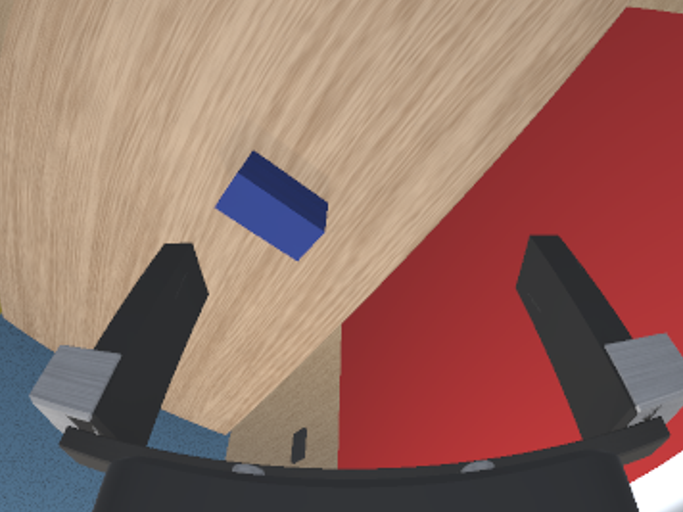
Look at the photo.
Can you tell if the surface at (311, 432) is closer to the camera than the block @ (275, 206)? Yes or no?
No
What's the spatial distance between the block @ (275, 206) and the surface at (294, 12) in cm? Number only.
18.9
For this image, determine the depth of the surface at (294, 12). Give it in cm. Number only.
28.6
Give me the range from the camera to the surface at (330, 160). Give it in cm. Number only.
37.7
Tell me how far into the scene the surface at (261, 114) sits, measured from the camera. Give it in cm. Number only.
34.8
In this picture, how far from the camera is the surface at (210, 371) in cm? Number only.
61.5
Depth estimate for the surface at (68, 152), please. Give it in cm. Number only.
36.6
